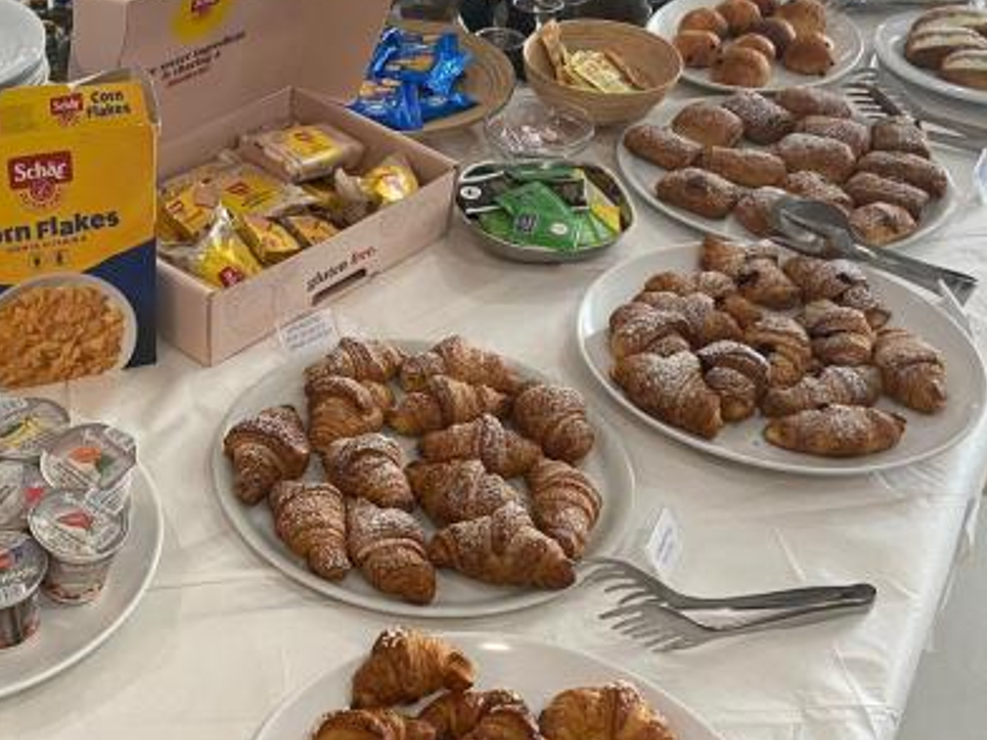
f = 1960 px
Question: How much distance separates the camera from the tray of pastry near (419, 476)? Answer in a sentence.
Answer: In camera coordinates, the tray of pastry near (419, 476) has a depth of 1.53 m.

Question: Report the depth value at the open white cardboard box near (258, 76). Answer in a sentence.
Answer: From where the picture was taken, the open white cardboard box near (258, 76) is about 1.87 m away.

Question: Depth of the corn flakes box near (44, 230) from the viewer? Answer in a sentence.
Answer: The corn flakes box near (44, 230) lies at roughly 1.56 m from the camera.

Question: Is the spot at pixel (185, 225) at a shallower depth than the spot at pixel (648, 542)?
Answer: no

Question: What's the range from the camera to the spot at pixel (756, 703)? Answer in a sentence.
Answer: The depth of the spot at pixel (756, 703) is 1.37 m.

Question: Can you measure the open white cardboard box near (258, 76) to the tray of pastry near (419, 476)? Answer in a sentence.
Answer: The direct distance between the open white cardboard box near (258, 76) and the tray of pastry near (419, 476) works out to 0.52 m.

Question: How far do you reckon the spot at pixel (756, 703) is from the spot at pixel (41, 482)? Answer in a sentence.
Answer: The Euclidean distance from the spot at pixel (756, 703) to the spot at pixel (41, 482) measures 0.53 m.

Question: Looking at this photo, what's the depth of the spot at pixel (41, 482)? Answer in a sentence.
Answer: The estimated depth of the spot at pixel (41, 482) from the camera is 1.44 m.

